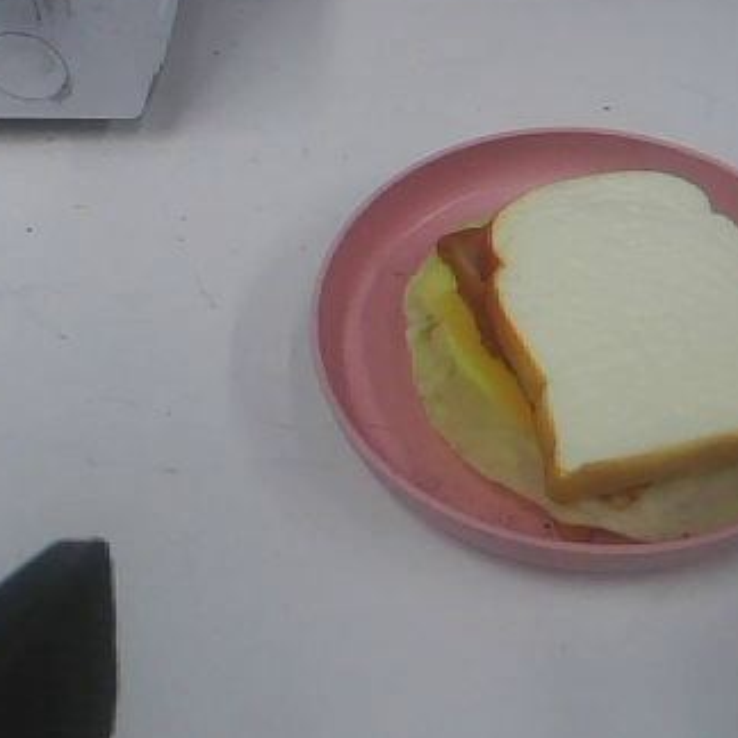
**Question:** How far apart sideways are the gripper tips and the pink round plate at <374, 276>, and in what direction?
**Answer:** Left: 0.021 m

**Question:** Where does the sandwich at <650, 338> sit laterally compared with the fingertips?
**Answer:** Right: 0.077 m

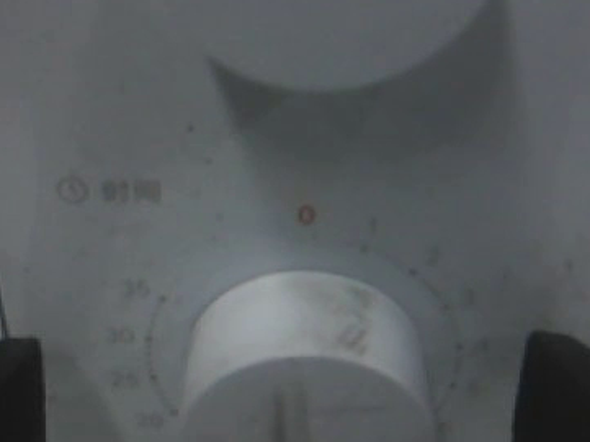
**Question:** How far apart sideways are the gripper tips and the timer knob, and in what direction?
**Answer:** Right: 0.003 m

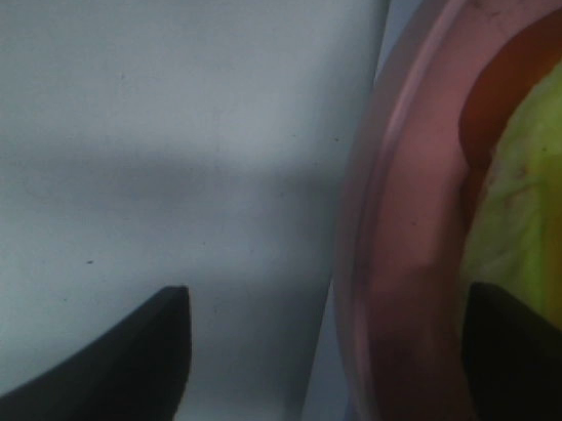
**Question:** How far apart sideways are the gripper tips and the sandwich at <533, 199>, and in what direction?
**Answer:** Right: 0.051 m

